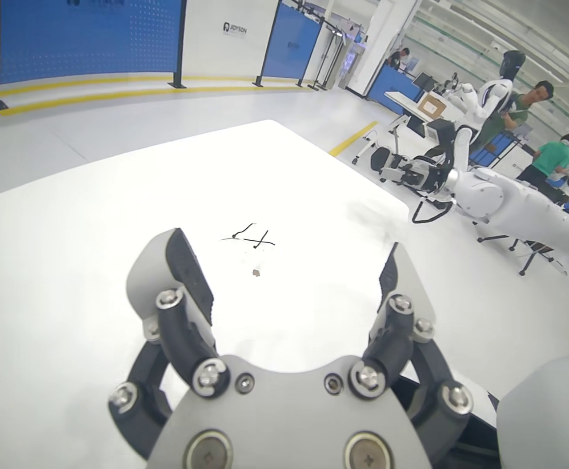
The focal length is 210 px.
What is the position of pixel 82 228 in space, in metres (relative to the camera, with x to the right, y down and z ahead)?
(-0.285, -0.009, 0.276)

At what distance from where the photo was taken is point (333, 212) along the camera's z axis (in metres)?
0.527

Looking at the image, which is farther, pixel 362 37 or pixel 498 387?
pixel 362 37

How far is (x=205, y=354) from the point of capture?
0.229 ft

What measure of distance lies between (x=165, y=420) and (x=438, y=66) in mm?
6378

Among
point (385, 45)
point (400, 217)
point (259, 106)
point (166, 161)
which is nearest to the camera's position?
point (166, 161)

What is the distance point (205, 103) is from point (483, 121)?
2.651 m

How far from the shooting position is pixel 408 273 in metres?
0.099

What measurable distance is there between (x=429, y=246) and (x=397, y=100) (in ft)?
4.355

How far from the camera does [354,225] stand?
52.3cm

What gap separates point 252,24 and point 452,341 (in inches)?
141.24

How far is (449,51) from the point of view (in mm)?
3977

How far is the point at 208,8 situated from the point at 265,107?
3.467 ft

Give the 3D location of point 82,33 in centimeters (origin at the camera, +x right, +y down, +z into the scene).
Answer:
(-135.7, -131.3, 120.1)

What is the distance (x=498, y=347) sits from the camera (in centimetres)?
134.3

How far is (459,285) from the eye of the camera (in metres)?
1.630

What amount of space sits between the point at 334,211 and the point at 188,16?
101.22 inches

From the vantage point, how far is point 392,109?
15.323 feet

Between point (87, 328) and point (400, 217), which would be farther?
point (400, 217)

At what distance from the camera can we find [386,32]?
4.011 metres

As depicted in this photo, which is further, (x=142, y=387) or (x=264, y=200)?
(x=264, y=200)

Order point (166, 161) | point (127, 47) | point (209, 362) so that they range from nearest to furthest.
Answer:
point (209, 362), point (166, 161), point (127, 47)

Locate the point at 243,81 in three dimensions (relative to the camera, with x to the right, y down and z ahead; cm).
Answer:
(-61.9, -206.7, 280.0)
